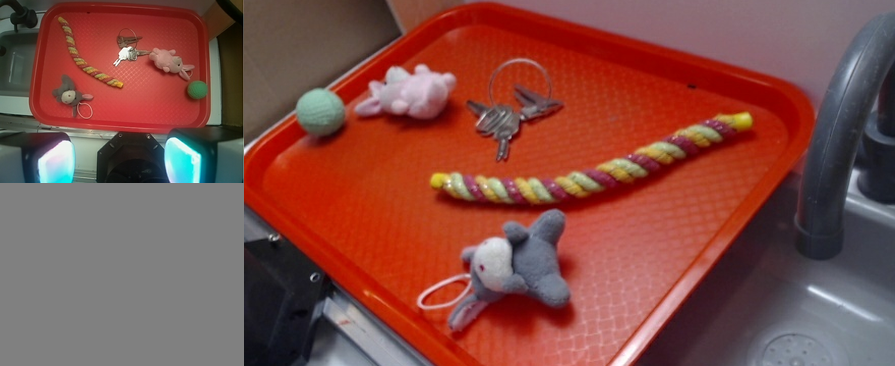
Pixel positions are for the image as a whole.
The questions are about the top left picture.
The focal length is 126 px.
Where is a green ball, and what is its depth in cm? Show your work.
Pixel: (197, 89)
Edge pixels: (187, 89), (207, 89)
Span in the image = 207 - 187 = 20 px
True span ≈ 4.2 cm
Depth = focal length × true span / span in the image = 126 × 4.2 / 20 = 26.5 cm
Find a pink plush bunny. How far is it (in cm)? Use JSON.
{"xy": [167, 63], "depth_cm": 27.1}
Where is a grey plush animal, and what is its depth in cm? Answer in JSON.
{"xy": [68, 93], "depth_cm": 25.7}
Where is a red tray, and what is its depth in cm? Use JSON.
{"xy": [152, 110], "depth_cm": 28.7}
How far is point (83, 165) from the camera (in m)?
0.28
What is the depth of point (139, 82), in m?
0.29
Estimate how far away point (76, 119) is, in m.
0.29
